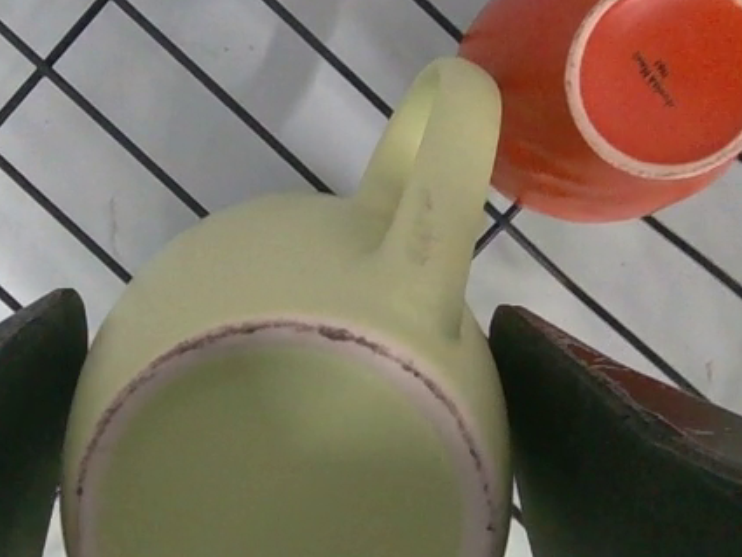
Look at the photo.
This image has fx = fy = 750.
Taken left-right from the claw, the orange cup is located 2.3 inches right.
The remaining forward travel before the fingers are even with the orange cup is 1.1 inches.
